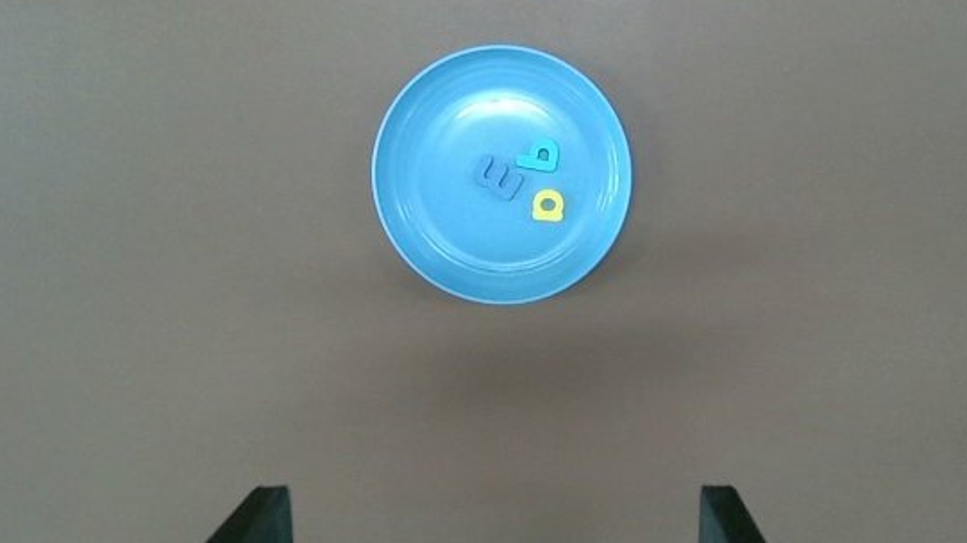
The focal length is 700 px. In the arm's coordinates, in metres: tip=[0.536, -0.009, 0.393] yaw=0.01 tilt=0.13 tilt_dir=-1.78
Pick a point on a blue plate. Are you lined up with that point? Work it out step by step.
Blue plate: at (440, 242)
Where the gripper would land: (542, 212)
Error right in the image ≈ -0.081 m
Error up in the image ≈ -0.023 m
Image right, in the arm's axes = (cos(yaw), sin(yaw)) = (cos(0.01), sin(0.01)) = (1.000, 0.010)
Image up, in the arm's axes = (-sin(yaw), cos(yaw)) = (-0.010, 1.000)
Move = error right × image right + error up × image up = -0.081 × (1.000, 0.010) + (-0.023) × (-0.010, 1.000) = (-0.081, -0.024) m
Goal = tip + move = (0.536, -0.009) + (-0.081, -0.024) = (0.455, -0.033) m
Distance to move = √((-0.081)² + (-0.024)²) = 0.084 m
Lined up (within 0.02 m)? 0.084 ≥ 0.02, so no
